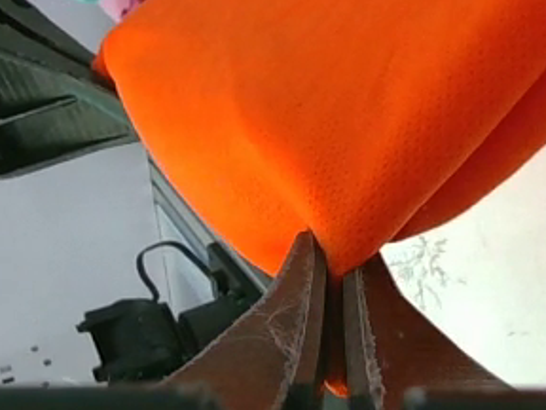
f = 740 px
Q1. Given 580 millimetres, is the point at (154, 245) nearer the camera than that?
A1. No

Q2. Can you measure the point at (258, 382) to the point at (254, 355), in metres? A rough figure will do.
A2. Around 0.01 metres, point to point.

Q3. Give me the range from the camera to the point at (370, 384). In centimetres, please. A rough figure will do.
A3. Looks like 8 centimetres.

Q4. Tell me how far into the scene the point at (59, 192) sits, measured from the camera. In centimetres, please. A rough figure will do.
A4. It's roughly 90 centimetres from the lens.

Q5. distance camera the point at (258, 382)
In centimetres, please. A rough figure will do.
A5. Close to 8 centimetres.

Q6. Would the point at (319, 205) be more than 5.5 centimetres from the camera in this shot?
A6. Yes

